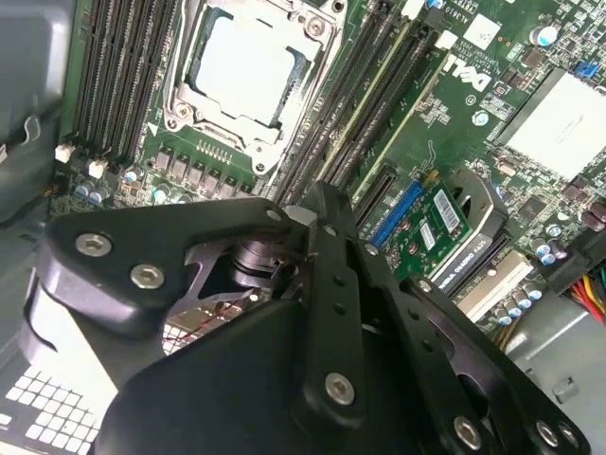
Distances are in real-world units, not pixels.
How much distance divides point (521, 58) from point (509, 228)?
99mm

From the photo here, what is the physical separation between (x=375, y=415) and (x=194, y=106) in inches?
7.24

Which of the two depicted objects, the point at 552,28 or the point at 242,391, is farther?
the point at 552,28

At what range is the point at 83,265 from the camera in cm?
6.7

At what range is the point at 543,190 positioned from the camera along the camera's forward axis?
215 millimetres

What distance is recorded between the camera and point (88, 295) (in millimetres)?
66

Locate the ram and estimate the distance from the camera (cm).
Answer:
(399, 116), 19.9 cm

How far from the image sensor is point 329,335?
0.075m

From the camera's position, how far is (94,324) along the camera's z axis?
6.8 centimetres

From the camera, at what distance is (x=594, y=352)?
0.685 feet

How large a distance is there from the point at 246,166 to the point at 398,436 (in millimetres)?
181

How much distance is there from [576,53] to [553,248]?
11.0 centimetres

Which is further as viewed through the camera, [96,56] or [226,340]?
[96,56]

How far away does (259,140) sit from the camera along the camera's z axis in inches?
8.30

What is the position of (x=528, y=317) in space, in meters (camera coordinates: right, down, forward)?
(0.158, 0.064, 0.258)

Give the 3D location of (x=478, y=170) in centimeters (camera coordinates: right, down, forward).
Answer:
(10.1, -3.1, 21.3)

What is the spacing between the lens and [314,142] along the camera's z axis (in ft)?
0.695

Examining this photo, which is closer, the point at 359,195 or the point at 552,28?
the point at 552,28
